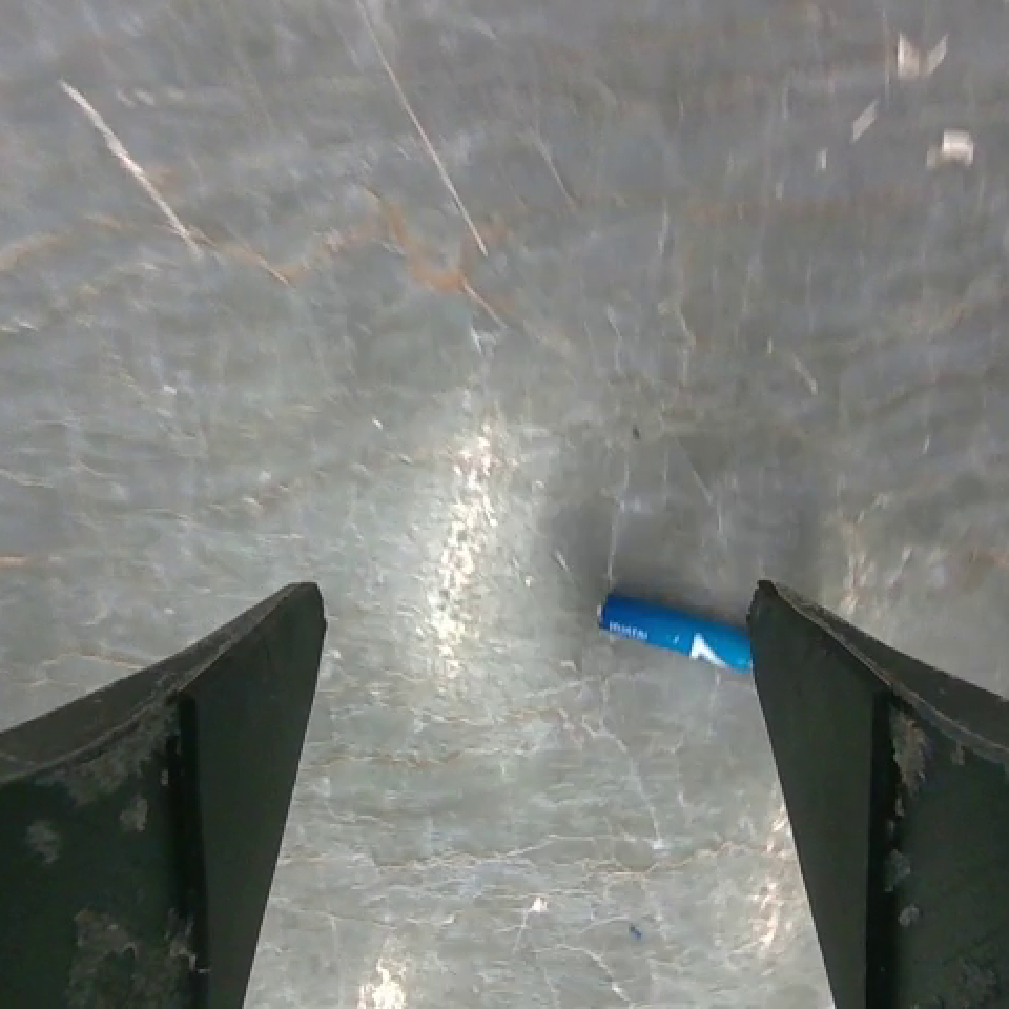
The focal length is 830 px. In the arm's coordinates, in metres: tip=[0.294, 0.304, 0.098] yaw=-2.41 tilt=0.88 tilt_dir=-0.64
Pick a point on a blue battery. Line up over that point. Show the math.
Blue battery: pixel (675, 631)
Going straight down, the gripper lands at: (601, 562)
Error right in the picture ≈ 0.021 m
Error up in the picture ≈ -0.017 m
Picture right, in the arm's axes = (cos(yaw), sin(yaw)) = (cos(-2.41), sin(-2.41)) = (-0.744, -0.668)
Picture up, in the arm's axes = (-sin(yaw), cos(yaw)) = (0.668, -0.744)
Move = error right × picture right + error up × picture up = 0.021 × (-0.744, -0.668) + (-0.017) × (0.668, -0.744) = (-0.027, -0.001) m
Goal = tip + move = (0.294, 0.304) + (-0.027, -0.001) = (0.267, 0.303) m
Length of the move = √((-0.027)² + (-0.001)²) = 0.027 m
Lined up already (within 0.02 m)? 0.027 ≥ 0.02, so no
